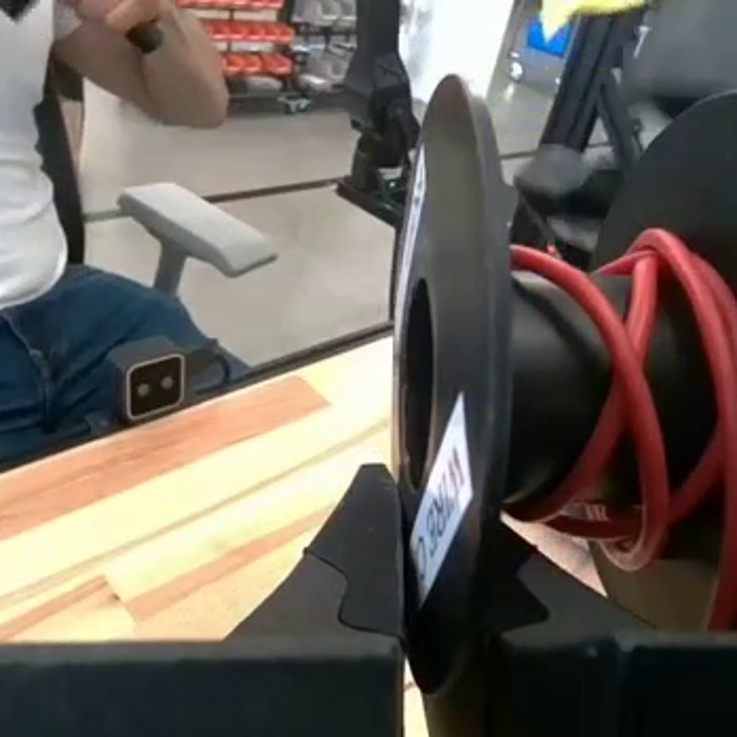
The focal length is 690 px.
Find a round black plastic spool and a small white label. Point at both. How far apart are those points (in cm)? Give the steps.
Round black plastic spool: at (463, 305), depth ≈ 7.8 cm
Small white label: at (444, 503), depth ≈ 7.9 cm
Gap in the image plane ≈ 2.3 cm
Depth gap = 7.9 − 7.8 = 0.1 cm
Total distance = √(gap in the image plane² + depth gap²) = √(2.3² + 0.1²) = 2.3 cm
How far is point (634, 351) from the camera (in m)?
0.094
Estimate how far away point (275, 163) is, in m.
3.243
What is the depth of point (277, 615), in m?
0.061
